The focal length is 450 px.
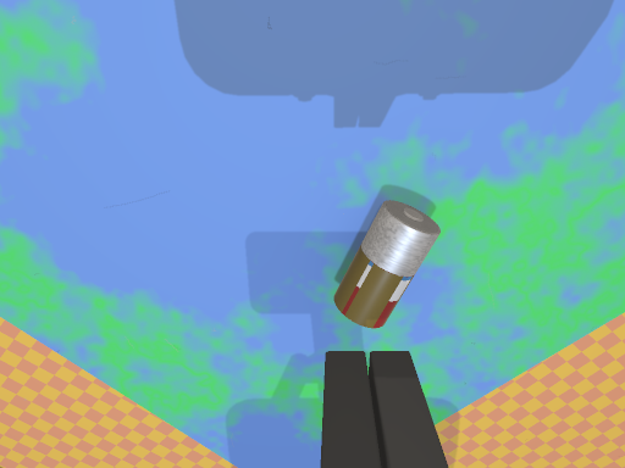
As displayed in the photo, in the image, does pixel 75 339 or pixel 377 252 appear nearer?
pixel 377 252

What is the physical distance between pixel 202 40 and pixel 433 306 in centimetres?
15.6

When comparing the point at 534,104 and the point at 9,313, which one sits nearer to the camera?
the point at 534,104

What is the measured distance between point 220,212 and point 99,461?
0.189 meters

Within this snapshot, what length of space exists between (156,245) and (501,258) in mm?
157

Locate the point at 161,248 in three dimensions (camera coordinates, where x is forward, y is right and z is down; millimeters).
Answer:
(206, -68, 6)

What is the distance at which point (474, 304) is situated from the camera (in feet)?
0.724

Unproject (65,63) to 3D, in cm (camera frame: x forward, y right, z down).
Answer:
(17.0, -9.3, -6.4)

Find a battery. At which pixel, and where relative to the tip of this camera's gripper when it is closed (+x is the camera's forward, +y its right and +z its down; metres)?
(385,263), offset (0.088, 0.018, -0.017)

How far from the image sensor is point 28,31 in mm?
165

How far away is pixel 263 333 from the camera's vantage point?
0.229 m

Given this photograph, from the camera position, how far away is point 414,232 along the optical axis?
17.4 centimetres

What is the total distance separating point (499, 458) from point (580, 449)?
4.7 cm

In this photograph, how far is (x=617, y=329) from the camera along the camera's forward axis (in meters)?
0.230

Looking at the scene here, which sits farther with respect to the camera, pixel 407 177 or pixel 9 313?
pixel 9 313

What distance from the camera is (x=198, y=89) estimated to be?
0.572 feet

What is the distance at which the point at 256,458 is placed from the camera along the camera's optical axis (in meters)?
0.272

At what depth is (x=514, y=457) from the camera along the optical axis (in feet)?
0.901
